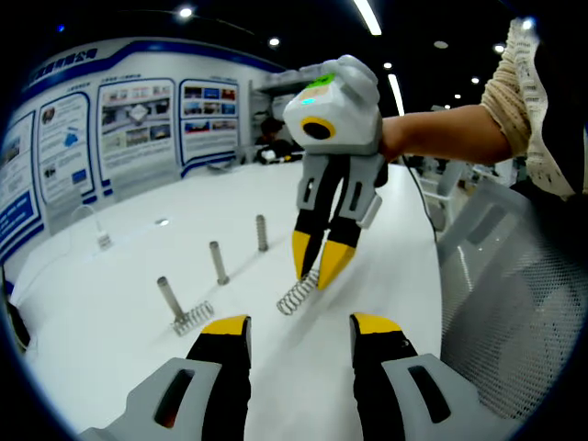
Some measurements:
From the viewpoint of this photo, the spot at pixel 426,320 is 161 millimeters away.
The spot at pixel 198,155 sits 2073 millimeters from the camera.
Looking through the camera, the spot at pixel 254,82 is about 2375 millimeters away.
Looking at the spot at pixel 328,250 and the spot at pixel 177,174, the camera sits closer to the spot at pixel 328,250.
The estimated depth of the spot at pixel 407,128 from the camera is 173 millimeters.
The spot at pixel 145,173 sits 787 millimeters from the camera.
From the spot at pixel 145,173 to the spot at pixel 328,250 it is 1086 millimeters.
